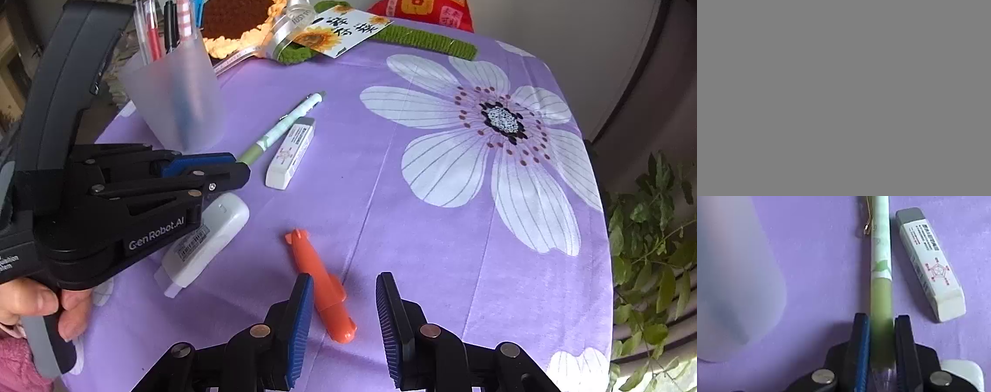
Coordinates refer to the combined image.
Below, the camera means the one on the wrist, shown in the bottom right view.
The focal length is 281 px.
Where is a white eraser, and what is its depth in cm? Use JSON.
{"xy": [929, 269], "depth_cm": 13.6}
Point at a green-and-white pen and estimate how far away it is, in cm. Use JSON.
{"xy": [881, 246], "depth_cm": 14.5}
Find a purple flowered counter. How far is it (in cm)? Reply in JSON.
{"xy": [975, 238], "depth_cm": 16.2}
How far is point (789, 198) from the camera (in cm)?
16.8
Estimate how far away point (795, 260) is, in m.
0.145
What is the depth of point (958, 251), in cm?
15.6
